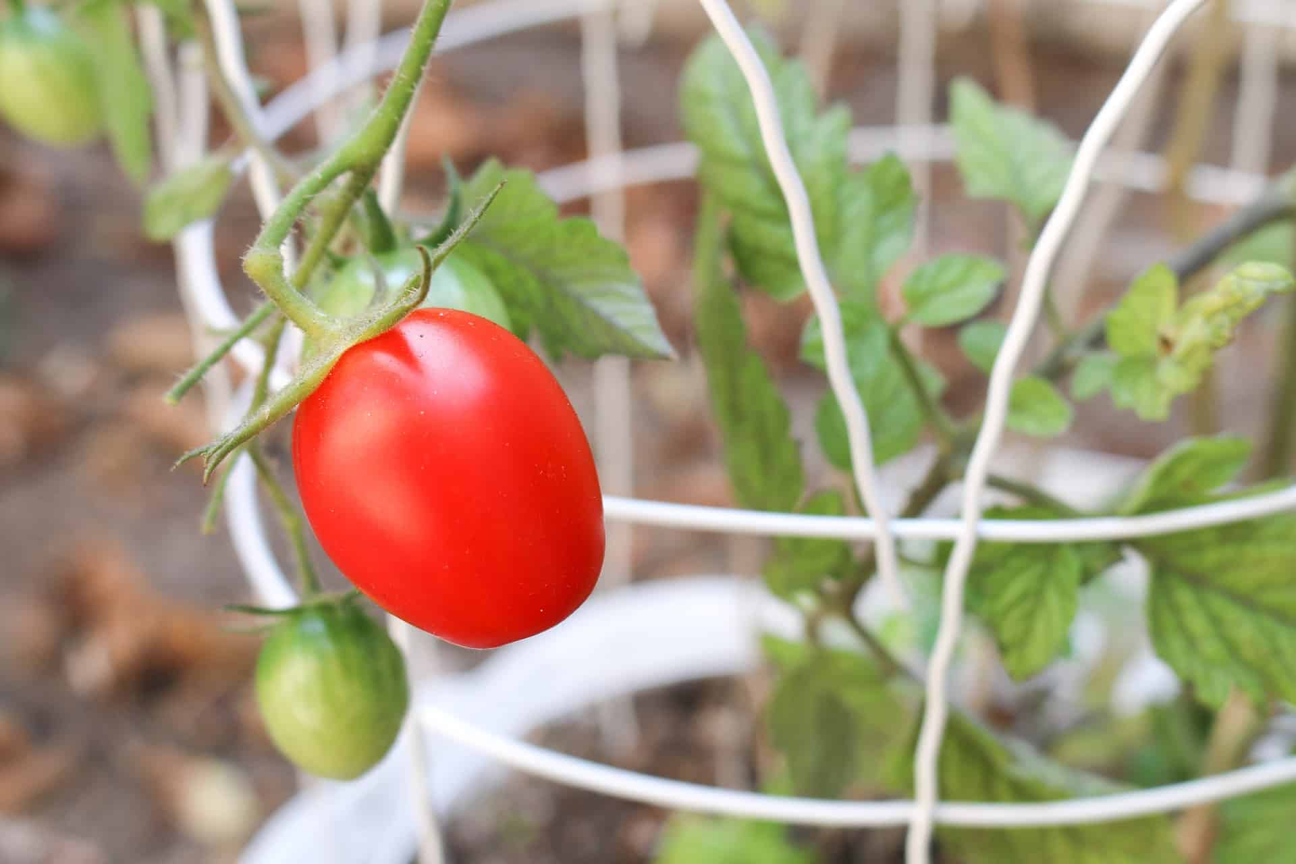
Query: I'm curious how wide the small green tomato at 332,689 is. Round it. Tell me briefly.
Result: Close to 1 in.
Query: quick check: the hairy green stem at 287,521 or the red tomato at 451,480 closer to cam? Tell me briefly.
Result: the red tomato
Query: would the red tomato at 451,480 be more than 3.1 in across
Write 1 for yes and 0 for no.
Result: 0
